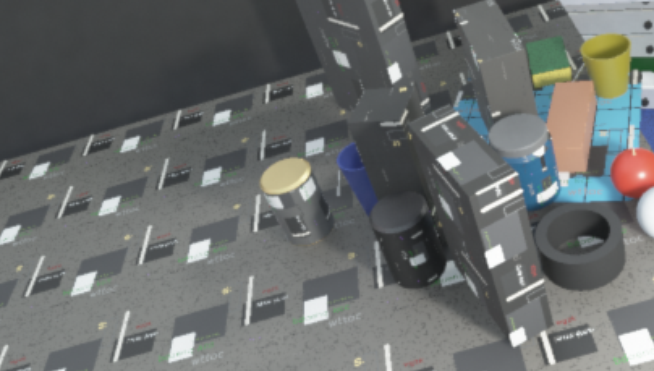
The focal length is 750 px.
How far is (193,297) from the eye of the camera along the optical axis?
1.10 m

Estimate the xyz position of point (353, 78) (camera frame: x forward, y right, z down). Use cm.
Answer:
(124.3, 4.6, -17.6)

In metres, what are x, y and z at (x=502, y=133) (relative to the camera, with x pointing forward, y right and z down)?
(0.958, 0.229, -0.067)

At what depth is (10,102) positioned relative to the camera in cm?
164.3

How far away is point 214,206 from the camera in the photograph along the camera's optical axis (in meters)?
1.25

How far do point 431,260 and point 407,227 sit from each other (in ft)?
0.23

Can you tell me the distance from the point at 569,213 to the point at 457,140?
8.75 inches

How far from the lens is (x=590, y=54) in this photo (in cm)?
112.0

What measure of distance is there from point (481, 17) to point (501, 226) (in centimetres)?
42.0

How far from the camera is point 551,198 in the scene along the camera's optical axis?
38.42 inches

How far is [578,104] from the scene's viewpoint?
1.06 m

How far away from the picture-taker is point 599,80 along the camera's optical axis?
1.09 metres

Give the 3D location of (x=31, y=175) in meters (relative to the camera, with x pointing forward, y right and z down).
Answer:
(1.530, -0.551, -0.020)

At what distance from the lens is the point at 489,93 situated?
981 millimetres

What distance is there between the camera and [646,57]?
91.16 inches
